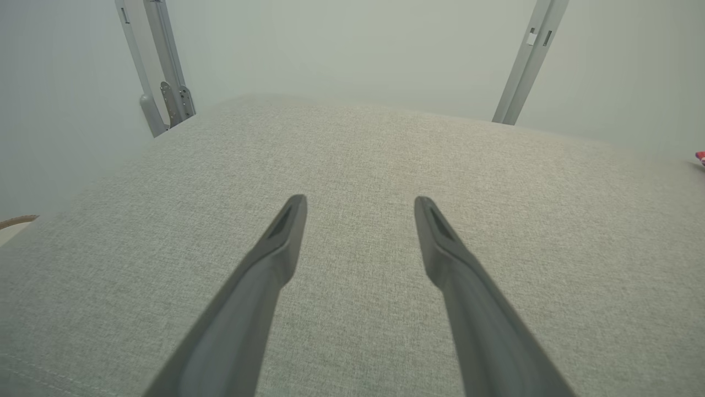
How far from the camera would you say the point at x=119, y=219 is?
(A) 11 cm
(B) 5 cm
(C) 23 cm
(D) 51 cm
(C)
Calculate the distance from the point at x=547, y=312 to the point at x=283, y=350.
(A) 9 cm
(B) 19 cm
(B)
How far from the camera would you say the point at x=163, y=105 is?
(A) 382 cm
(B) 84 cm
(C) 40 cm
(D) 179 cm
(B)
